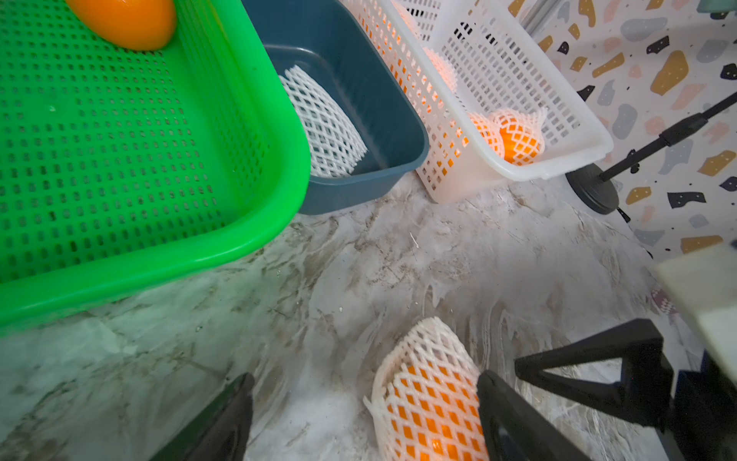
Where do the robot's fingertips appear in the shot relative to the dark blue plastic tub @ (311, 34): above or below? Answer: The robot's fingertips appear below the dark blue plastic tub @ (311, 34) in the shot.
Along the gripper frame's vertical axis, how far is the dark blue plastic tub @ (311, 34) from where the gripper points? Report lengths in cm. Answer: It's 15 cm up.
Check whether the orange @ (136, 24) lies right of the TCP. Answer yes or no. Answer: no
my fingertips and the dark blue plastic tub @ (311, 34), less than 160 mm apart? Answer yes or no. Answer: no
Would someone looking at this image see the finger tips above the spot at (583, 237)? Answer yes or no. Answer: No.
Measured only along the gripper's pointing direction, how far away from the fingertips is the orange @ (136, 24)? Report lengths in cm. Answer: Looks like 21 cm.
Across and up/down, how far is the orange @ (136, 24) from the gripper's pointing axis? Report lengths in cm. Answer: Go 19 cm left and 14 cm up.
